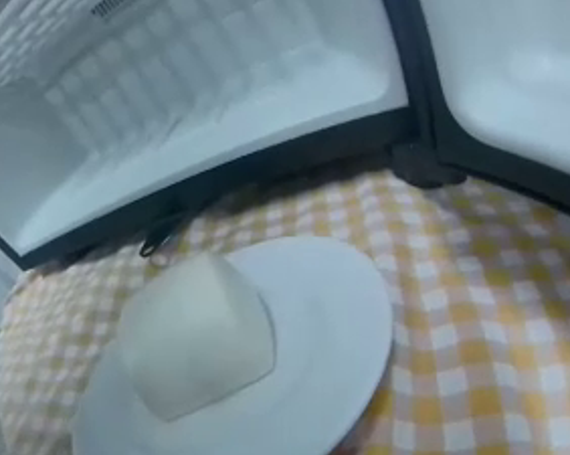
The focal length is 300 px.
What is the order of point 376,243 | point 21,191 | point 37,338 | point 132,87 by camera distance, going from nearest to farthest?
point 376,243, point 37,338, point 21,191, point 132,87

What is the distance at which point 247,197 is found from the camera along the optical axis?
25.9cm

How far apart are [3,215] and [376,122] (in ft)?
1.16

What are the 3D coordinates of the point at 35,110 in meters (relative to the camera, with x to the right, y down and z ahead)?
(-0.307, -0.183, 0.326)

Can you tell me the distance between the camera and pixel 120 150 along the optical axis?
370 mm

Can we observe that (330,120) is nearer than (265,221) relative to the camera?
Yes

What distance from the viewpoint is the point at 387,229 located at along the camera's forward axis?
18.0 centimetres

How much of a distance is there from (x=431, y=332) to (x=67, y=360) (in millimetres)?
218

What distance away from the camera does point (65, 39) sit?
12.52 inches

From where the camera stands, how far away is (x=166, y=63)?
353mm

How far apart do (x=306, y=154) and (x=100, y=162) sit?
0.936ft

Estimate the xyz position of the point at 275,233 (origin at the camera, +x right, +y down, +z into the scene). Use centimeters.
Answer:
(-0.6, 0.4, 20.9)

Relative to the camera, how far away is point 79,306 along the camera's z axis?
0.692 feet

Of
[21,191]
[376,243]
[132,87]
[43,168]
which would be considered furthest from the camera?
[132,87]

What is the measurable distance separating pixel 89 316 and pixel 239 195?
0.16 meters

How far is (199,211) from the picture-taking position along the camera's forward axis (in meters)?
0.25

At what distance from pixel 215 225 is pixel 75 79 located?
0.31 metres

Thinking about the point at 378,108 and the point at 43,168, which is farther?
the point at 43,168

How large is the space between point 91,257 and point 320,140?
0.24 m

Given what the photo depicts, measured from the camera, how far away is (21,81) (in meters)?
0.31

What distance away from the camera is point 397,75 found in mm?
183

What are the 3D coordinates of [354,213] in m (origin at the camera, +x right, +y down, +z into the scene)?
(0.042, -0.009, 0.202)

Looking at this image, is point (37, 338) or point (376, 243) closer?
point (376, 243)
